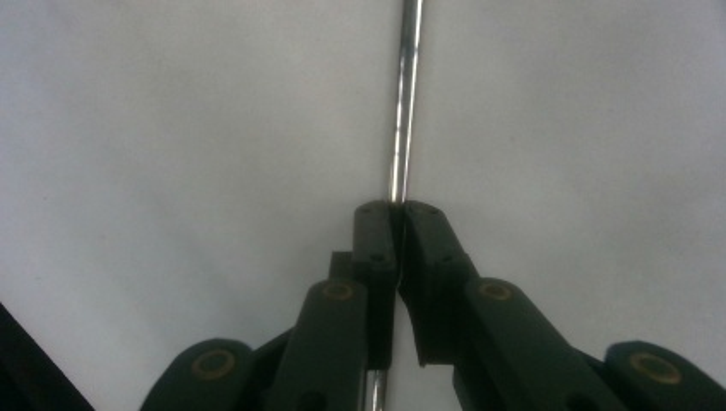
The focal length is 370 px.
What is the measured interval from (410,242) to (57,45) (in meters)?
0.111

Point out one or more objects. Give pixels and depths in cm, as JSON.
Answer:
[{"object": "rod", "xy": [406, 103], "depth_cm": 10.4}]

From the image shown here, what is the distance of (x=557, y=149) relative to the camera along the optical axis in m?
0.105

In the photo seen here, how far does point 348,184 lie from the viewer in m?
0.107

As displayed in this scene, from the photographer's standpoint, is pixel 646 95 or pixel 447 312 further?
pixel 646 95

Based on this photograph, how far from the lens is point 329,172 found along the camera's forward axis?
10.7cm

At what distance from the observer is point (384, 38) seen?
10.2cm

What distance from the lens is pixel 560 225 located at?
0.355 ft

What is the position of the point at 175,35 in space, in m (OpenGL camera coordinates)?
(-0.052, 0.047, -0.102)

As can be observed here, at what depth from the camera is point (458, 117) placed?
104mm

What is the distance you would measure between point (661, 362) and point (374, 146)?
0.252 ft

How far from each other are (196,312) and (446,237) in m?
0.081

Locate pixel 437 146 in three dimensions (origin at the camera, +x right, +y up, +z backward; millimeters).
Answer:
(21, 17, -106)

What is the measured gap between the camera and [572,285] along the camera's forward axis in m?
0.111

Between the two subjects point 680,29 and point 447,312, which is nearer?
point 447,312

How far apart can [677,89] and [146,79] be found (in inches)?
5.82

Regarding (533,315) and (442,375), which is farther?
(442,375)

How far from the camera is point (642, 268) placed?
0.360 feet
